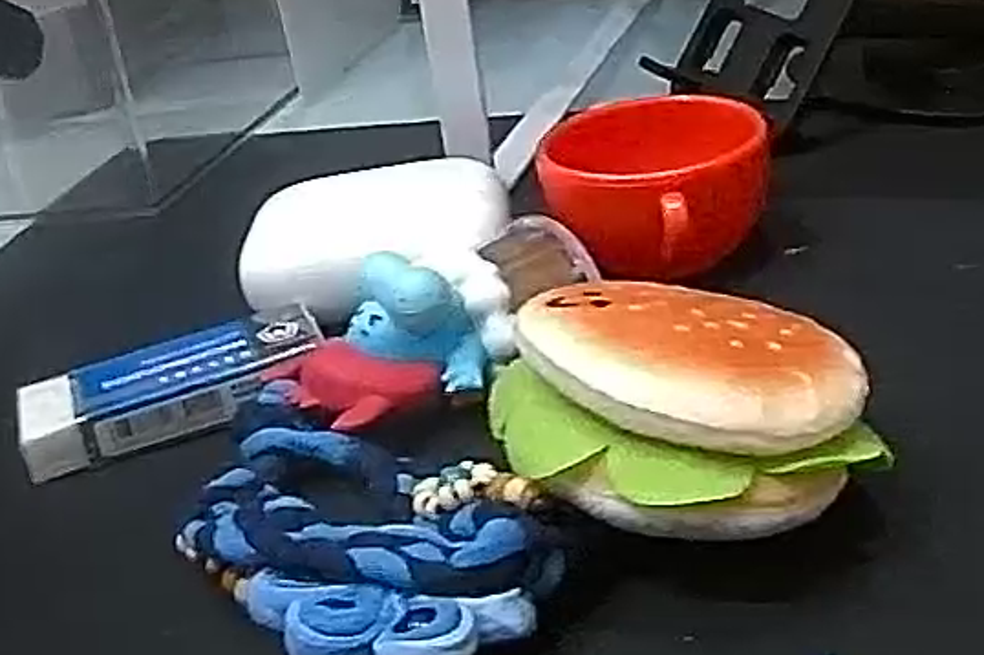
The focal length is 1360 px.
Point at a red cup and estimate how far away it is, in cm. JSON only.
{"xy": [655, 180], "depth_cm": 25.4}
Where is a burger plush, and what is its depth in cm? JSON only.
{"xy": [683, 418], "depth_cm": 16.9}
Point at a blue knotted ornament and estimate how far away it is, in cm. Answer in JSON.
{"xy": [381, 564], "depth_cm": 17.9}
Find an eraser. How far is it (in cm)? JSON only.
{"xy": [161, 399], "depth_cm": 25.2}
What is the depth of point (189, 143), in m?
0.424
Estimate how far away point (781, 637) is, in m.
0.175
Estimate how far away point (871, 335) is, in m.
0.240
